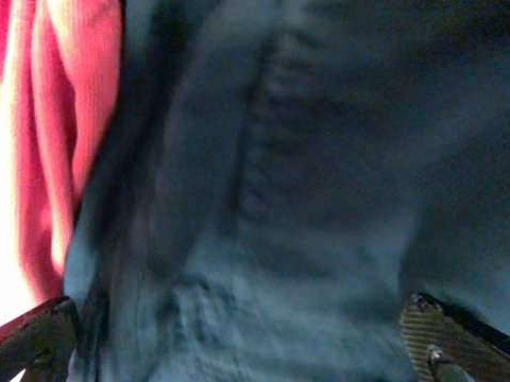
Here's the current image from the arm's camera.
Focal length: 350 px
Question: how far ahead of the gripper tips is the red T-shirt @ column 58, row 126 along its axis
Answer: 0.5 inches

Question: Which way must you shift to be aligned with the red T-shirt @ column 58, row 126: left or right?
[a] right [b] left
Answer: [b]

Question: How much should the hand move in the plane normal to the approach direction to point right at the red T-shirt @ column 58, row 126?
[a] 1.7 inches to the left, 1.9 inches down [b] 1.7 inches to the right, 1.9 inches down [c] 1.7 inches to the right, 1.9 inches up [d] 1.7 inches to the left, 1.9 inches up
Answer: [d]

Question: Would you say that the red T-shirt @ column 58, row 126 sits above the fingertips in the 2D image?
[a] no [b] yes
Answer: [b]

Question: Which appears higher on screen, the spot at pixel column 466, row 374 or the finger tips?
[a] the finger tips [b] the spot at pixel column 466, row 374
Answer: [a]

